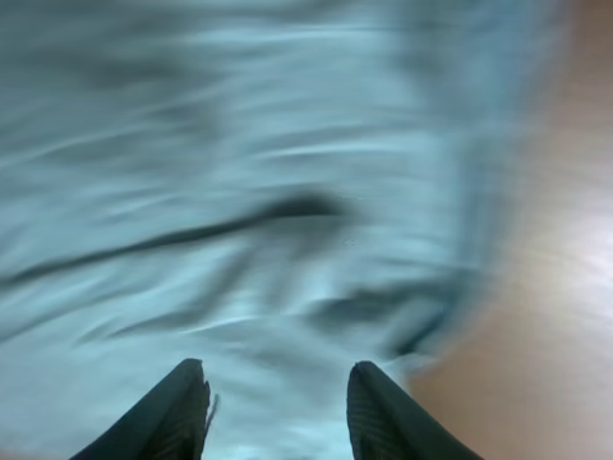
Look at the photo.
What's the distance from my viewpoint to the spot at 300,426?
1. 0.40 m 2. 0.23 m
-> 2. 0.23 m
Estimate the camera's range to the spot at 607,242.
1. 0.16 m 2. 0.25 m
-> 1. 0.16 m
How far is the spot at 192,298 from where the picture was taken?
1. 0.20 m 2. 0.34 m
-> 1. 0.20 m
